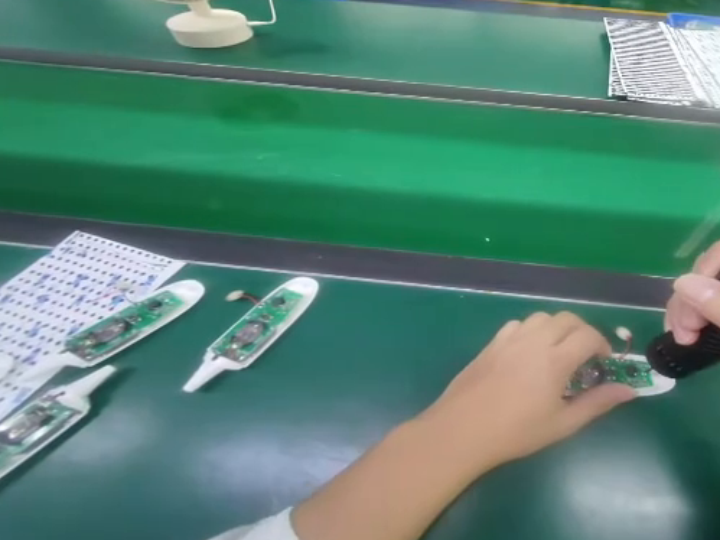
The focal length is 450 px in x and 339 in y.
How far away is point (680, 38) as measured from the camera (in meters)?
0.56

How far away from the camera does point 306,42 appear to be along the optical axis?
2.511ft

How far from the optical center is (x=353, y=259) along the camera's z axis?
43.0cm

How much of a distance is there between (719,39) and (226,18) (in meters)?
0.83

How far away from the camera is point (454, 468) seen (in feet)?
0.91

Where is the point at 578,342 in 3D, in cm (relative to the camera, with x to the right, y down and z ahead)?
(14.2, 6.8, 28.9)

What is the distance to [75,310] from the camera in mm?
473

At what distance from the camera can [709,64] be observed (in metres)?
0.50

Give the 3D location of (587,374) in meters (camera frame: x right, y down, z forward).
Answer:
(0.161, 0.103, 0.316)

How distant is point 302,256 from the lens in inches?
17.49

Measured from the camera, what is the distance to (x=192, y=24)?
70.2cm

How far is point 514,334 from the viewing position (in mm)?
321

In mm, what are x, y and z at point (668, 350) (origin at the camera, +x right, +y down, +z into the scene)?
(170, 66, 230)
